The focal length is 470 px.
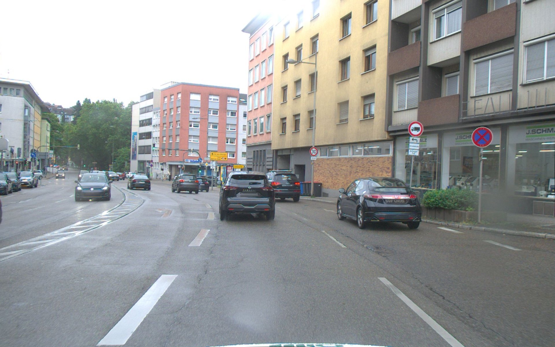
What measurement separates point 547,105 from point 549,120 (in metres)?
0.99

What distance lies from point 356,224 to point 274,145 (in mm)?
30880

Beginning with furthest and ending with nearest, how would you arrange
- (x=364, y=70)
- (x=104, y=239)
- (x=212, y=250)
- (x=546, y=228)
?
(x=364, y=70) → (x=546, y=228) → (x=104, y=239) → (x=212, y=250)

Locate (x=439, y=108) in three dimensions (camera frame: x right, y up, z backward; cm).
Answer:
(734, 276, -2176)

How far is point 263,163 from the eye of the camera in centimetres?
4934

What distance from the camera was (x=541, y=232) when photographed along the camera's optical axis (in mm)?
11947

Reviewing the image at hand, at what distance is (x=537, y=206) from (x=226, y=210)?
11.5 metres

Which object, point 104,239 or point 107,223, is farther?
point 107,223

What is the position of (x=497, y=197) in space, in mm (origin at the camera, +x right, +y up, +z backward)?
(8834, -1033, -19139)

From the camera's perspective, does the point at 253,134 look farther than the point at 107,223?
Yes

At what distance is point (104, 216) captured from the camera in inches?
635

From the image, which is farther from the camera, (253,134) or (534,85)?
(253,134)

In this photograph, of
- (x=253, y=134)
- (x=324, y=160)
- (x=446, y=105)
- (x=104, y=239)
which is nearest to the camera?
(x=104, y=239)

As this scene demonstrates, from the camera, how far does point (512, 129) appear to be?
1866 centimetres

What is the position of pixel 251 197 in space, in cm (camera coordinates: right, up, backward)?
(-96, -80, -1471)

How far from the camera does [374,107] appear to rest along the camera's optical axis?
28081 mm

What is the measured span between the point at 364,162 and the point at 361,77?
16.7ft

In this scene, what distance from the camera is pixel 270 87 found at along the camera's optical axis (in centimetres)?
4766

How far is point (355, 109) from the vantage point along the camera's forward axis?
29820 mm

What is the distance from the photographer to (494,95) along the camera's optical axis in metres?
19.1

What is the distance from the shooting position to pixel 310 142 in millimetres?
36528

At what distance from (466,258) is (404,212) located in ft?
13.6

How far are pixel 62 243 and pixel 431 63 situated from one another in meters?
18.8
